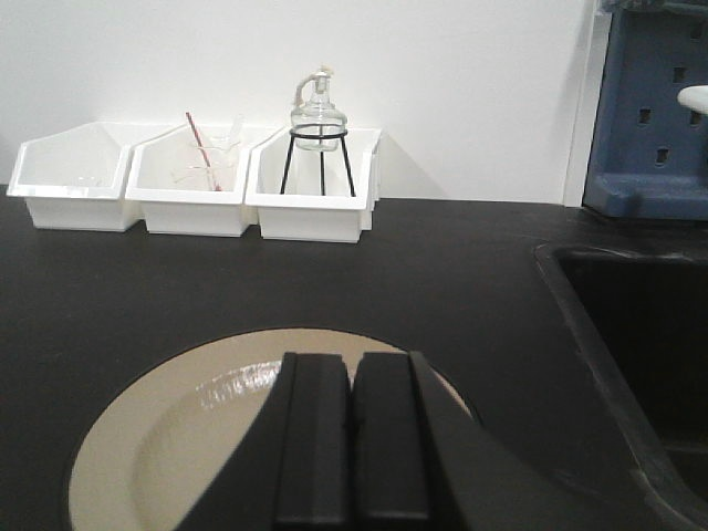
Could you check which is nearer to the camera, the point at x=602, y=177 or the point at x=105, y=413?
point at x=105, y=413
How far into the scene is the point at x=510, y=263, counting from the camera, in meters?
0.65
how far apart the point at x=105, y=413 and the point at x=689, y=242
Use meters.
0.70
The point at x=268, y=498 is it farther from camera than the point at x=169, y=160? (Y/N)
N
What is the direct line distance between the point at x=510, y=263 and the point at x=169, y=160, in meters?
0.48
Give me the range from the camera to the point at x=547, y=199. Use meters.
0.88
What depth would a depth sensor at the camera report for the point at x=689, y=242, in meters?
0.70
